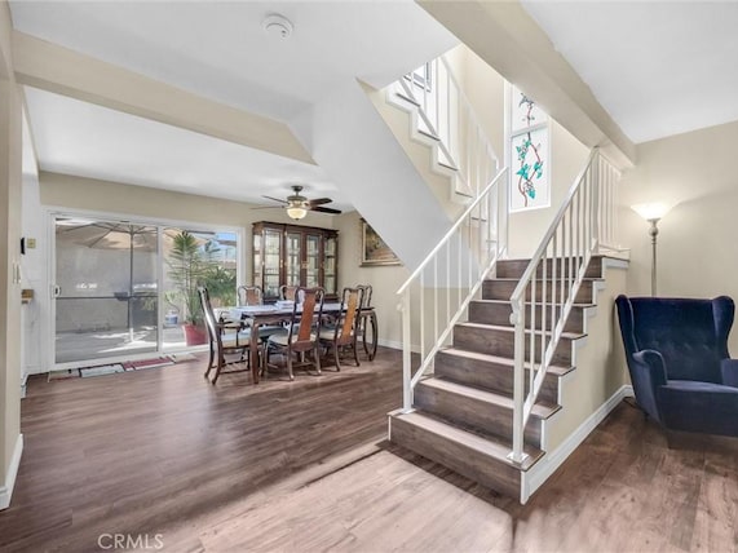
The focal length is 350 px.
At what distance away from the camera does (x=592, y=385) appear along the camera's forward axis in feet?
8.23

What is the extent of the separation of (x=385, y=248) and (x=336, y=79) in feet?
11.5

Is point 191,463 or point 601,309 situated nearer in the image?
point 191,463

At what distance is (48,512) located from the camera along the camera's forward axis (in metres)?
1.71

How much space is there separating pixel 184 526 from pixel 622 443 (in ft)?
8.71

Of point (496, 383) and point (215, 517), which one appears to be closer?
point (215, 517)

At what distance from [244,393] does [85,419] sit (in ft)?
4.00

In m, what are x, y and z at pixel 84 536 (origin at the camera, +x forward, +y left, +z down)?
(1.55, 1.26, 1.16)

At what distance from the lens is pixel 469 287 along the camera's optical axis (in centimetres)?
346

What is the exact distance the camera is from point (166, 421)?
2.76m

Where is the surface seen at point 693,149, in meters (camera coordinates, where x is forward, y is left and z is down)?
(2.91, -2.75, -1.08)

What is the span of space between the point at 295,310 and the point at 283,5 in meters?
2.76

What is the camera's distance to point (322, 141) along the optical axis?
289 centimetres

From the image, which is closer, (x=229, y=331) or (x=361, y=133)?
(x=361, y=133)

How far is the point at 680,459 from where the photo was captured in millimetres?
2132

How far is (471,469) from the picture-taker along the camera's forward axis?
194 centimetres

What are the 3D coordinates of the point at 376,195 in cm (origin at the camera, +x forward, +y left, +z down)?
(319, -7, -74)

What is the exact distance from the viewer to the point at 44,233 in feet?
13.8

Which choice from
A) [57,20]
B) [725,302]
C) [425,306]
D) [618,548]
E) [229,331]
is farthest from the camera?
[229,331]

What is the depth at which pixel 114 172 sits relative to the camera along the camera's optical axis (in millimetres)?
4229

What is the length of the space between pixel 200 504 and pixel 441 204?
2.54 metres

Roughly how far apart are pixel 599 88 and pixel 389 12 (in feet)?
5.13

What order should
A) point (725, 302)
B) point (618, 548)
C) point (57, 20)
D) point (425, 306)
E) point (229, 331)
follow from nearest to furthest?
point (618, 548) < point (57, 20) < point (725, 302) < point (425, 306) < point (229, 331)
